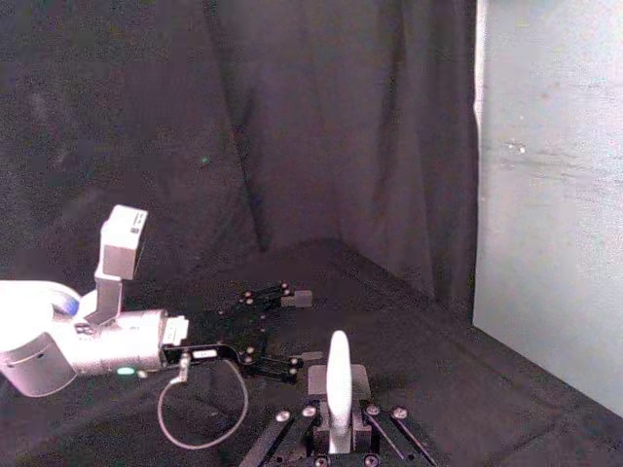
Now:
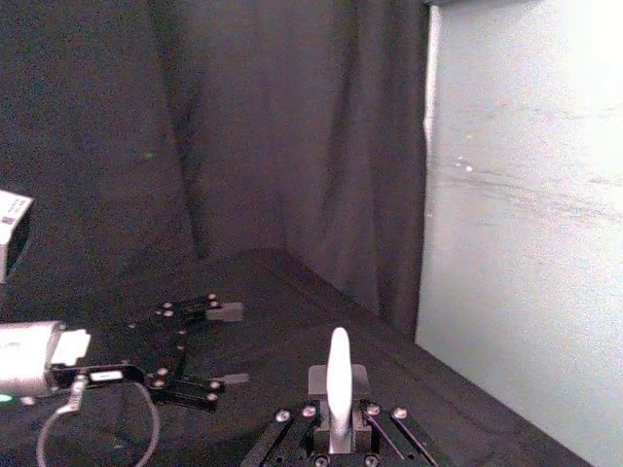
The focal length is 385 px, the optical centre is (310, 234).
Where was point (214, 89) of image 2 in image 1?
[268, 92]
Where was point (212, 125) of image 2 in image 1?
[268, 125]
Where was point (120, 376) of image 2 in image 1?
[215, 354]
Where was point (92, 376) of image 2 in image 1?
[194, 354]
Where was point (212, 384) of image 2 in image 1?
[292, 361]
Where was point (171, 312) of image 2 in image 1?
[252, 300]
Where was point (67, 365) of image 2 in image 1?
[174, 345]
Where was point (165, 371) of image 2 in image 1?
[252, 349]
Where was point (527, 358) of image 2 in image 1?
[589, 338]
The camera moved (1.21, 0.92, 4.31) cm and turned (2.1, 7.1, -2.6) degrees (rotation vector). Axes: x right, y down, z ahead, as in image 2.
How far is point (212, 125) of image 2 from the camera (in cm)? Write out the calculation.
In image 1: (268, 125)
Lens distortion: small
With the camera's turn undone = (268, 125) rotated by (-2.1, -7.1, 2.6) degrees = (224, 135)
Parallax in x = 224 - 212 = 12 px
Pixels from centre = 224 - 310 = -86 px
Depth = (focal length * move right - pixels from centre * move ahead) / parallax = (385 * 1.21 - (-86) * 4.31) / 12 = (465.85 - (-370.66)) / 12 = 836.51 / 12 = 69.7 cm
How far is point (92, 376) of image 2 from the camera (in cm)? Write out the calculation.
In image 1: (194, 354)
Lens distortion: small
With the camera's turn undone = (194, 354) rotated by (-2.1, -7.1, 2.6) degrees = (132, 369)
Parallax in x = 132 - 92 = 40 px
Pixels from centre = 132 - 310 = -178 px
Depth = (focal length * move right - pixels from centre * move ahead) / parallax = (385 * 1.21 - (-178) * 4.31) / 40 = (465.85 - (-767.18)) / 40 = 1233.03 / 40 = 30.8 cm
